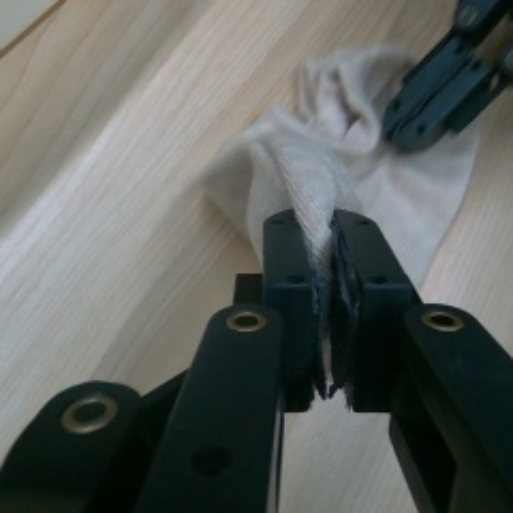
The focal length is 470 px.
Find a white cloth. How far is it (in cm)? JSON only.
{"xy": [311, 163], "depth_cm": 12.0}
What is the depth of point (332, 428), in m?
0.153
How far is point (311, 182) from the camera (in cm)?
11.6
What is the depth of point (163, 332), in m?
0.151
